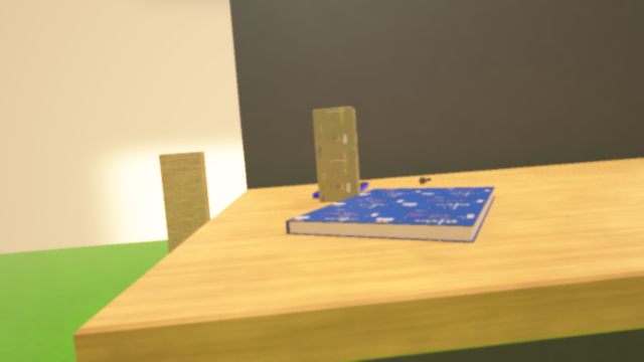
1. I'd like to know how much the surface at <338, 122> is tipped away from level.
90 deg
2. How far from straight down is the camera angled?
85 deg
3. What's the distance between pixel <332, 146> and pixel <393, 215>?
8 inches
